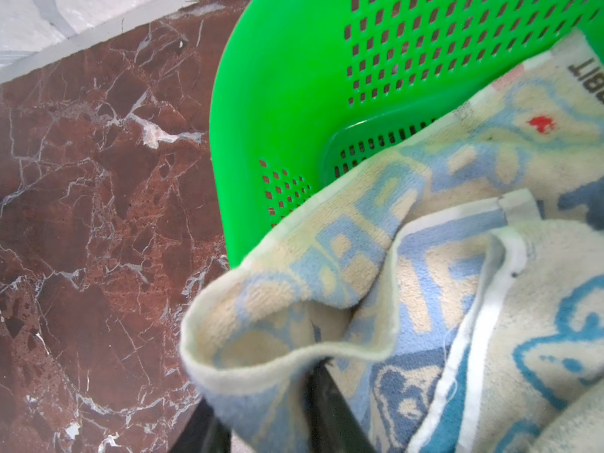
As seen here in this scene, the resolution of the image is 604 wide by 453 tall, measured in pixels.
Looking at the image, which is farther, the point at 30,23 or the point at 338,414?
the point at 30,23

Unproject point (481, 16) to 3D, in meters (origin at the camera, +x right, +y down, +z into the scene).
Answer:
(0.088, -0.098, 0.140)

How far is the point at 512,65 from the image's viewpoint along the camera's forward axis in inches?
6.61

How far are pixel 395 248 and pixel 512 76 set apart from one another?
122 mm

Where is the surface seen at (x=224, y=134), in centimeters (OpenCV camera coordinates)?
(-3.4, -3.7, 10.6)

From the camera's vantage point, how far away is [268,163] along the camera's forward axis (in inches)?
4.82

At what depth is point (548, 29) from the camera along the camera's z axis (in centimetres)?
15.3

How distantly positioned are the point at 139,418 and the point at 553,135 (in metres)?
0.368

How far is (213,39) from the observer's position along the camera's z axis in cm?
21.3

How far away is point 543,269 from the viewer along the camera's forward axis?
0.366ft

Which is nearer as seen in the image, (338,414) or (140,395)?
(338,414)

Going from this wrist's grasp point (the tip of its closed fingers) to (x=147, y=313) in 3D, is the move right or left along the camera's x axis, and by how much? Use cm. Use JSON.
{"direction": "left", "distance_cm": 13.1}

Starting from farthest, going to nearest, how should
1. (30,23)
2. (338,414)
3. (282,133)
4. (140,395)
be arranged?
(30,23)
(140,395)
(282,133)
(338,414)

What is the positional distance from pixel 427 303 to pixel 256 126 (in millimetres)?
121

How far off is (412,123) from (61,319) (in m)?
0.367

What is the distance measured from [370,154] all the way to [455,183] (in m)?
0.057

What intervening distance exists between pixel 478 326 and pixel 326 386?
9.5 centimetres

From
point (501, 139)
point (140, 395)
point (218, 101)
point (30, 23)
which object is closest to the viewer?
point (218, 101)

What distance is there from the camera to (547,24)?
149 mm

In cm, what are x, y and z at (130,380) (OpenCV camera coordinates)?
(-16.4, 13.8, 22.3)

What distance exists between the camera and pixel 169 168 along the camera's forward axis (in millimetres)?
219

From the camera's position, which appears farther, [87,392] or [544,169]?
[87,392]

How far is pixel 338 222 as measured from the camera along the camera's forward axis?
0.413 feet

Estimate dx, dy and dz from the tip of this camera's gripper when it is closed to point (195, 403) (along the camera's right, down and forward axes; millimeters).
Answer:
(-80, 93, 118)

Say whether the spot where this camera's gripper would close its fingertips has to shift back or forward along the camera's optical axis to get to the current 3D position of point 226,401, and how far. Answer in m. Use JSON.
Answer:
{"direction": "back", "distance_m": 0.031}

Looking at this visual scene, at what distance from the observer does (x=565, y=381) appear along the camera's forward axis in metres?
0.127

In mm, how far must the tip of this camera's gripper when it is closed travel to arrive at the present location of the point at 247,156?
82
